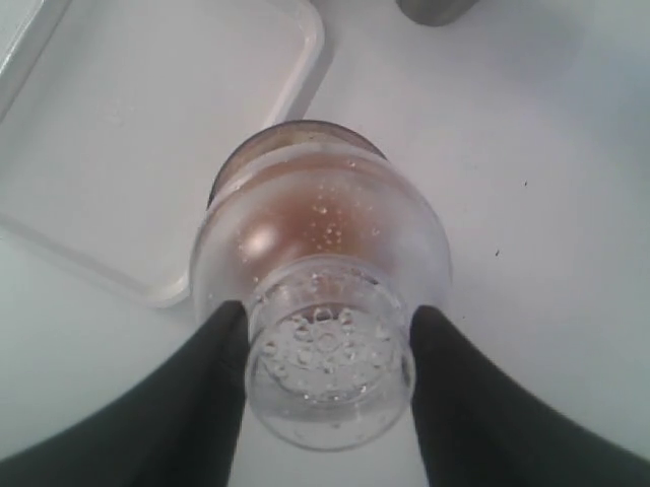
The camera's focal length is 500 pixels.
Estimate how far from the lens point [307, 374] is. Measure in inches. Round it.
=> 4in
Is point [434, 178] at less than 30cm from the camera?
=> no
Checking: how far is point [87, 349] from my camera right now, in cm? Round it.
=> 34cm
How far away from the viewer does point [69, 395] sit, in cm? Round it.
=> 34cm
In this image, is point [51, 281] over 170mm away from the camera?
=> yes
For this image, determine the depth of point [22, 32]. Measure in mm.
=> 341mm
